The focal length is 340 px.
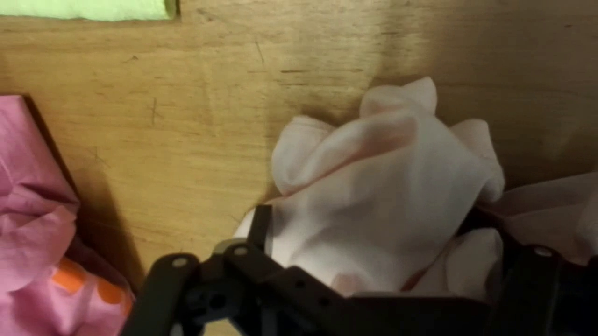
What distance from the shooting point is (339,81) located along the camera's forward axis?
0.535 feet

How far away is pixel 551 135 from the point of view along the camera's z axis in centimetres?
14.6

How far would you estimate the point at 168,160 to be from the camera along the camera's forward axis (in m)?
0.218

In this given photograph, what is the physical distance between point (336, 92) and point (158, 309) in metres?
0.120

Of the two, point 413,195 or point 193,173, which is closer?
point 413,195

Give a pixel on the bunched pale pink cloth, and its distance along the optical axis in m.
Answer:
[373,200], 0.142 m

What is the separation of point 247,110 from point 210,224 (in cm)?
9.0

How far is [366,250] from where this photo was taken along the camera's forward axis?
14.7 centimetres

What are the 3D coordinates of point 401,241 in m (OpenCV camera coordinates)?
(0.041, 0.030, 0.141)

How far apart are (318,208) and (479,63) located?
0.091m

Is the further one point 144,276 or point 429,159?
point 144,276

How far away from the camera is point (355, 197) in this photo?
5.71 inches

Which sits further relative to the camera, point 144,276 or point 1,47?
point 144,276

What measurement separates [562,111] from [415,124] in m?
0.063

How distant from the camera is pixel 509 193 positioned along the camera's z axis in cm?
15.7

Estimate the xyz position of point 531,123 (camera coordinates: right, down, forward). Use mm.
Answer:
(98, -20, 146)

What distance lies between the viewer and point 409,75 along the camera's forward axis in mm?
153

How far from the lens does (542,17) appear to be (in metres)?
0.129
